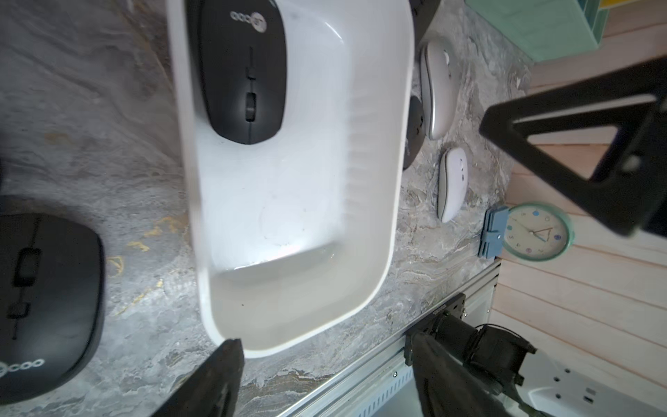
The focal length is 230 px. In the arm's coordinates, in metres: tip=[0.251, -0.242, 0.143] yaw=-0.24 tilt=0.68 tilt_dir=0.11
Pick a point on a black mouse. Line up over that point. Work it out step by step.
Black mouse: at (242, 72)
Where the gripper would land: (235, 246)
Offset right in the image: about 0.006 m
Offset up in the image: about 0.117 m
Image right, in the arm's axes = (cos(yaw), sin(yaw)) = (cos(-0.24), sin(-0.24)) = (0.971, -0.238)
Image up, in the arm's axes = (-sin(yaw), cos(yaw)) = (0.238, 0.971)
Move = offset right * image right + offset up * image up = 0.006 * (0.971, -0.238) + 0.117 * (0.238, 0.971) = (0.034, 0.112) m
Goal = tip + move = (0.251, -0.242) + (0.034, 0.112) = (0.285, -0.130) m
Length of the move = sqrt(0.034^2 + 0.112^2) = 0.117 m
Lined up before moving (within 0.02 m)? 0.117 >= 0.02, so no
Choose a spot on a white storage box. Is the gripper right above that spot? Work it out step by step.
White storage box: at (369, 162)
Where the gripper would land: (235, 246)
Offset right in the image: about 0.120 m
Offset up in the image: about 0.061 m
Image right, in the arm's axes = (cos(yaw), sin(yaw)) = (cos(-0.24), sin(-0.24)) = (0.971, -0.238)
Image up, in the arm's axes = (-sin(yaw), cos(yaw)) = (0.238, 0.971)
Move = offset right * image right + offset up * image up = 0.120 * (0.971, -0.238) + 0.061 * (0.238, 0.971) = (0.131, 0.031) m
Goal = tip + move = (0.251, -0.242) + (0.131, 0.031) = (0.382, -0.211) m
Length of the move = sqrt(0.131^2 + 0.031^2) = 0.135 m
Lined up (within 0.02 m)? 0.135 >= 0.02, so no
